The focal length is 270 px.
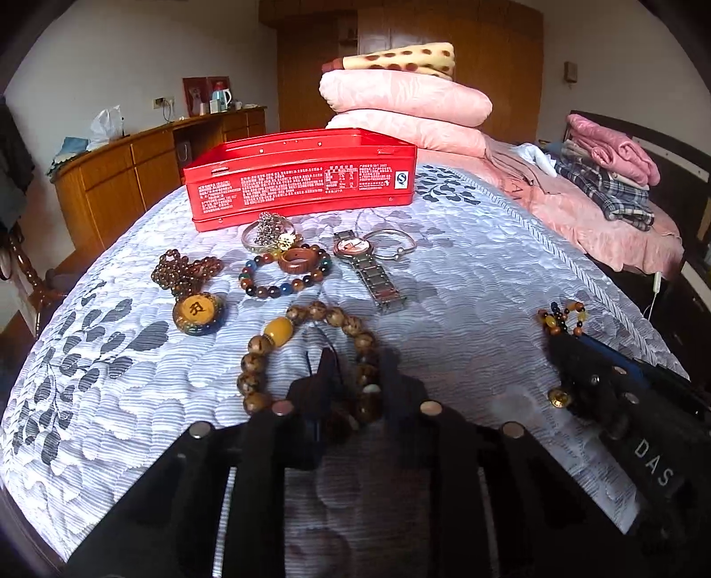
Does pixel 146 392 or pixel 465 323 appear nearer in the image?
pixel 146 392

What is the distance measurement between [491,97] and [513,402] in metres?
3.753

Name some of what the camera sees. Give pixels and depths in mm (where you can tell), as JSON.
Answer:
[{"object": "coloured bead bracelet", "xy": [285, 276]}, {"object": "white quilted bed", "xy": [467, 285], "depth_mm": 183}, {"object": "metal watch", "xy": [371, 267], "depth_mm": 187}, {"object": "pendant necklace", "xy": [196, 311]}, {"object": "silver bangle", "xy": [393, 245]}, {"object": "open red tin", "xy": [302, 178], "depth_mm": 247}]

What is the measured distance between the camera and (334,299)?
0.557 ft

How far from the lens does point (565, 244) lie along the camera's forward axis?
0.814ft

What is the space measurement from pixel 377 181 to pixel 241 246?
5.99 inches

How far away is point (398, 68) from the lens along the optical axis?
2.552 feet

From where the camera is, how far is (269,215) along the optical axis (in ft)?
0.735

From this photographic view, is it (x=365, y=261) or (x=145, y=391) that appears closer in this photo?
(x=145, y=391)

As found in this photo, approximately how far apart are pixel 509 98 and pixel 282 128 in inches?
129.39

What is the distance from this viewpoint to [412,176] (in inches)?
11.00

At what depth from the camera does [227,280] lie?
0.599ft

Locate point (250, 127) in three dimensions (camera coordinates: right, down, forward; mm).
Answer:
(-1063, -1634, 2205)

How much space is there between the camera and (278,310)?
16.0cm

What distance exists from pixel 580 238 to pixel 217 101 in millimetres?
2655

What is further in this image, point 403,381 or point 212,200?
point 212,200

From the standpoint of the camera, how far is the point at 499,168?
2.652 ft

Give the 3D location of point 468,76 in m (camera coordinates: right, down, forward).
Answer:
(1.356, -2.638, 2.354)
